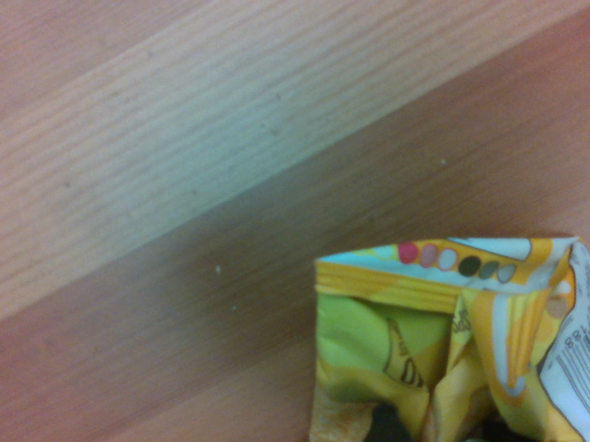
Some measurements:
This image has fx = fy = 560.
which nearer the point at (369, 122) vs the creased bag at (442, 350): The creased bag at (442, 350).
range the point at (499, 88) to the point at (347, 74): 3.7 cm.
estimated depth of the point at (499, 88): 13.5 cm.
